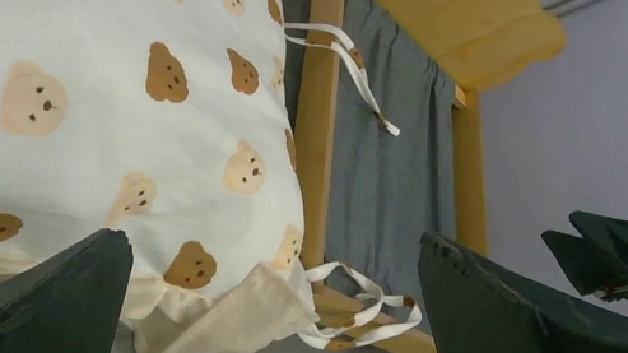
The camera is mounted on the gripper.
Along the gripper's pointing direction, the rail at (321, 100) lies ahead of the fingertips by 13in.
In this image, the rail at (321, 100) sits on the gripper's right.
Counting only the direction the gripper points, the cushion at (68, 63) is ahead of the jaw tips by 5in.
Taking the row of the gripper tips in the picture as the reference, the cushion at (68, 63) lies above it.
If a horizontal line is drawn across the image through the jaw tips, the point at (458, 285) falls below it.
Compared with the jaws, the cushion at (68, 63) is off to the left.
